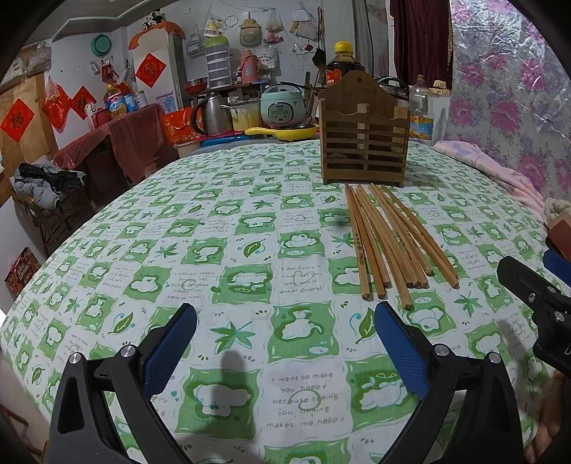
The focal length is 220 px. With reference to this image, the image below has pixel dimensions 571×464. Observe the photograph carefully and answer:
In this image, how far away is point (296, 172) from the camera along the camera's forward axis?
0.395 meters

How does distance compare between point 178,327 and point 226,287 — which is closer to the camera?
point 178,327

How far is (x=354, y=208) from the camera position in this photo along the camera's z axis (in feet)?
0.849

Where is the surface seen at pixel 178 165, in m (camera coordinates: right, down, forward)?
(-0.316, -0.228, 0.560)

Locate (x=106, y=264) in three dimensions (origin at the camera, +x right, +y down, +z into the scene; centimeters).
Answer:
(-21.3, 2.4, 19.5)

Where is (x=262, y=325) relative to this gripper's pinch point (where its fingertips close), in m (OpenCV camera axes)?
(-0.016, 0.020, 0.009)

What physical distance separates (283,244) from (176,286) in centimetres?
10.8

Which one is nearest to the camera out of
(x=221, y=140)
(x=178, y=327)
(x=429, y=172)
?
(x=178, y=327)

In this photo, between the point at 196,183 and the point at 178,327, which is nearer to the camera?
the point at 178,327

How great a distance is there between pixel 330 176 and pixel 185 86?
2180 millimetres

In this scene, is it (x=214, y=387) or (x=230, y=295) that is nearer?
(x=214, y=387)

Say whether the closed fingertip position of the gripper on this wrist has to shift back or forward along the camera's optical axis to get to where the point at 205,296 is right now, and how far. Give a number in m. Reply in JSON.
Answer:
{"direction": "forward", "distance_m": 0.031}

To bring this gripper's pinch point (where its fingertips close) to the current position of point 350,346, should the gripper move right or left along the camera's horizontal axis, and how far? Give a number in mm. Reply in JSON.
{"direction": "right", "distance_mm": 40}

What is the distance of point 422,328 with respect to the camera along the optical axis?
4.87 inches

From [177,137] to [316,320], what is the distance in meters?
2.199

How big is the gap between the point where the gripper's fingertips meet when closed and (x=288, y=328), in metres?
0.022

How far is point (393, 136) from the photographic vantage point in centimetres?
28.5

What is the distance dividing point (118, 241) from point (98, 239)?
0.057m

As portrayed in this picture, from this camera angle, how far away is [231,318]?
14.5cm

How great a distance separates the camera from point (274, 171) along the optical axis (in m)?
0.403

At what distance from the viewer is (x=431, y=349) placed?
0.211 feet

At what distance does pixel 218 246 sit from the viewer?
217 mm

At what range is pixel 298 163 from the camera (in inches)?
17.55

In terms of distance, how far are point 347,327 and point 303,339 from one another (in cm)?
3.1

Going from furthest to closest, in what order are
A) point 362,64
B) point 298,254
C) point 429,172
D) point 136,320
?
point 362,64
point 429,172
point 298,254
point 136,320

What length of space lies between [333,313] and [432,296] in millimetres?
86

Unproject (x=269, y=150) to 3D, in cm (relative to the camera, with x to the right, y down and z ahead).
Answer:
(-4.6, -25.5, 56.1)
